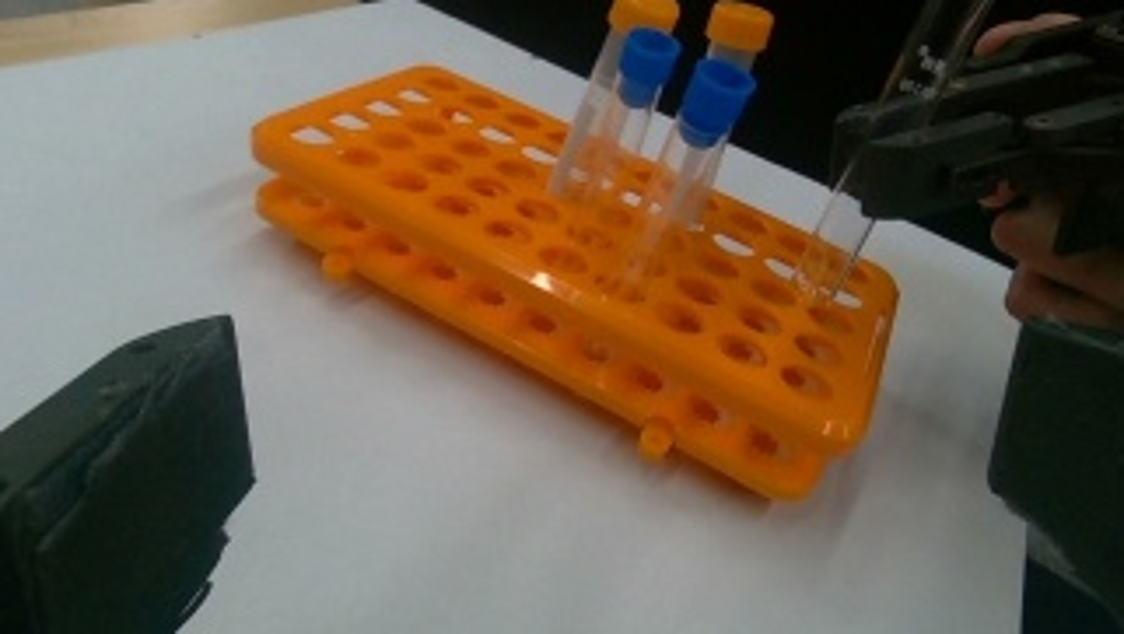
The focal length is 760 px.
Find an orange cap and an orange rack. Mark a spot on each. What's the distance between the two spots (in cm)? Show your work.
Orange cap: at (646, 5), depth ≈ 24.1 cm
Orange rack: at (733, 366), depth ≈ 24.0 cm
Offset in the image plane ≈ 11.8 cm
Depth offset = 24.1 - 24.0 = 0.1 cm
Distance = √(offset in the image plane² + depth offset²) = √(11.8² + 0.1²) = 11.8 cm
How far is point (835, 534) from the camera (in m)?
0.26
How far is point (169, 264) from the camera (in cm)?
29.1
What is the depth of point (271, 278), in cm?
29.8
